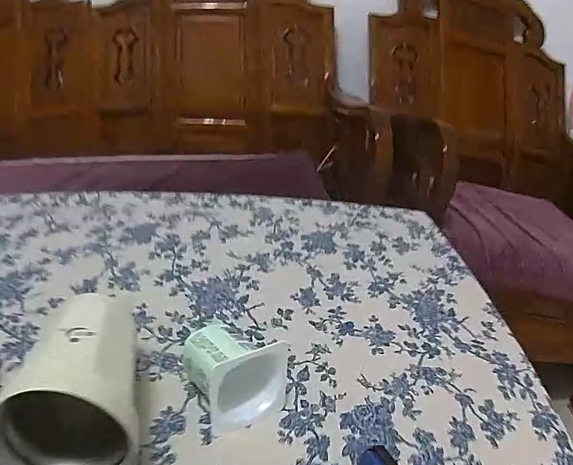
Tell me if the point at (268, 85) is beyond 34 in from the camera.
Yes.
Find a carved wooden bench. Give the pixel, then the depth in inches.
(173, 77), 50.3 in
